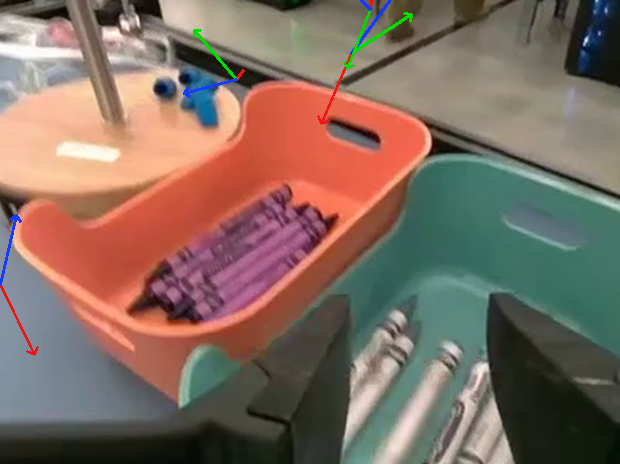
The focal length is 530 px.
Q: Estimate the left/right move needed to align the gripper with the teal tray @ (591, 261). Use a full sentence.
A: Taken left-right from the claw, the teal tray @ (591, 261) is located 7.5 cm to the right.
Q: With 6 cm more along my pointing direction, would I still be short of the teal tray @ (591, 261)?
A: Yep.
